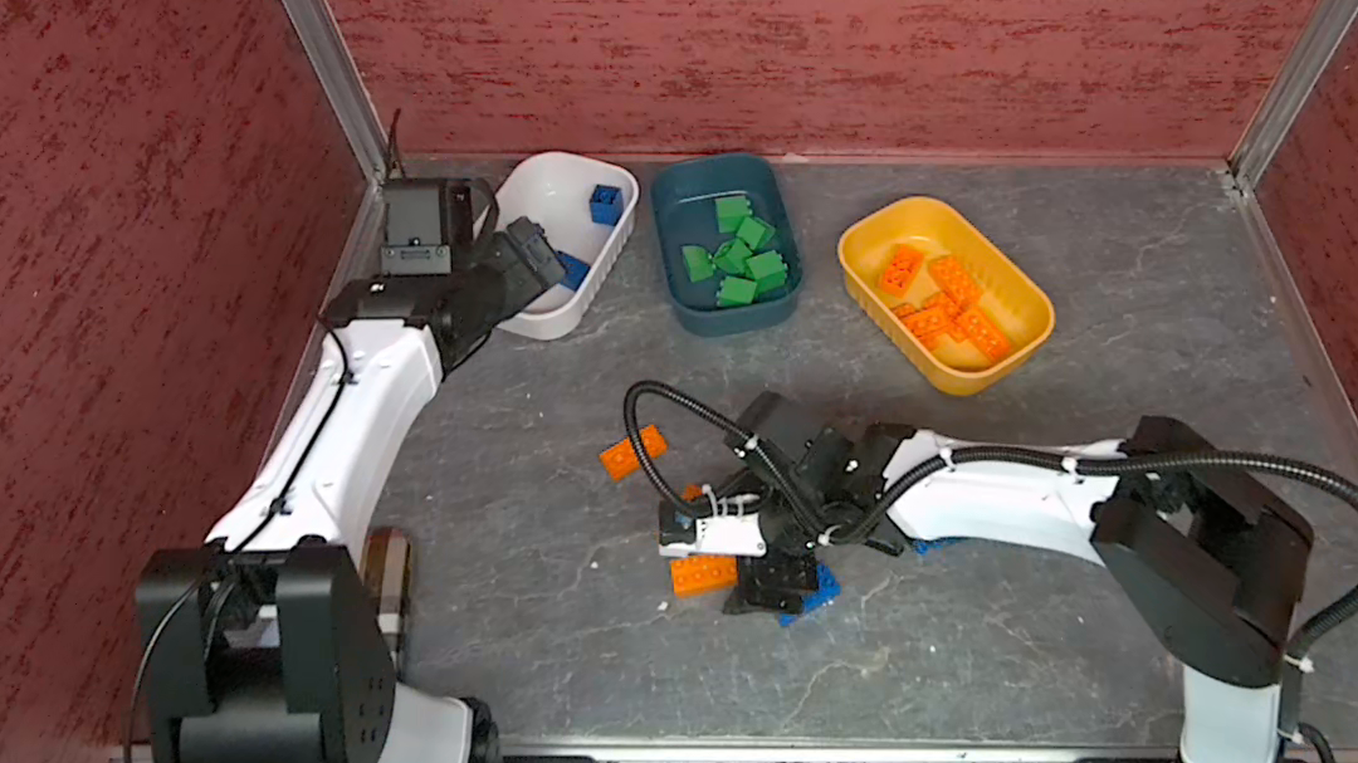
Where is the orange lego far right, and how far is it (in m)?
(965, 289), 1.080 m
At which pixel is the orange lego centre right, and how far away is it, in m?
(934, 331), 1.045 m
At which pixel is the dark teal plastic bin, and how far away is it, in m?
(733, 263), 1.104 m
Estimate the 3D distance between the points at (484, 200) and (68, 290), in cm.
34.6
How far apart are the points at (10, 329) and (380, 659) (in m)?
0.444
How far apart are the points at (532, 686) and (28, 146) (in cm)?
60.4
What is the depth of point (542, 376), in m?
1.033
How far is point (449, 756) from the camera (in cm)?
63.2
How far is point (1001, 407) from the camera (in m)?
1.004
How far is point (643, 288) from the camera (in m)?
1.110
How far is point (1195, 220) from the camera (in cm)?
118.4
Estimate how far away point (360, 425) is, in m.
0.515
